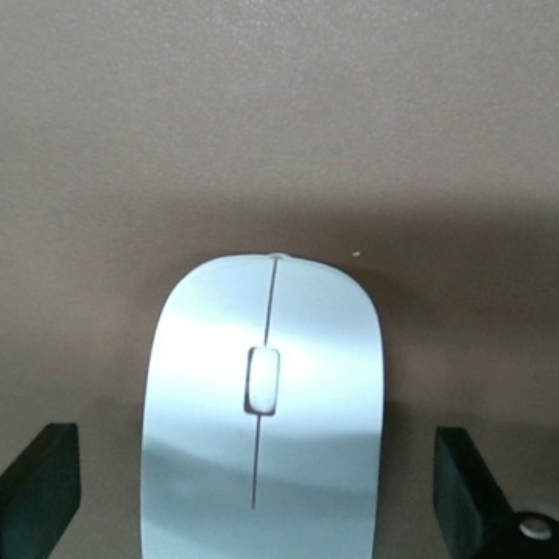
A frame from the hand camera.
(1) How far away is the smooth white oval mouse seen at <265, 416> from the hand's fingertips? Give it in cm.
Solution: roughly 2.4 centimeters
